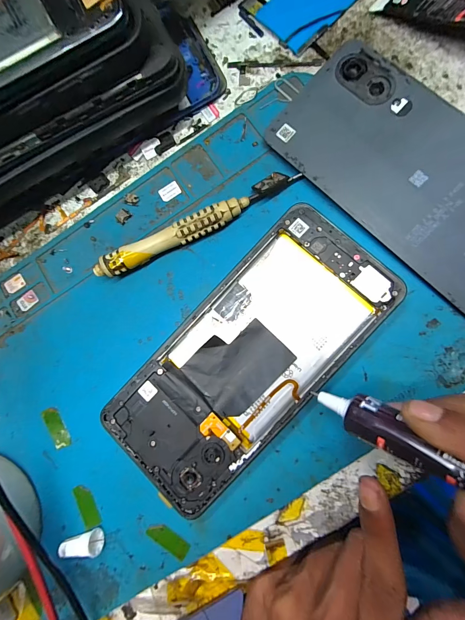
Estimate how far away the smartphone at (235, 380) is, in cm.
14.9
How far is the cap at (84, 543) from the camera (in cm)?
15.1
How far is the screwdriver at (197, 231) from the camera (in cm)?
15.8
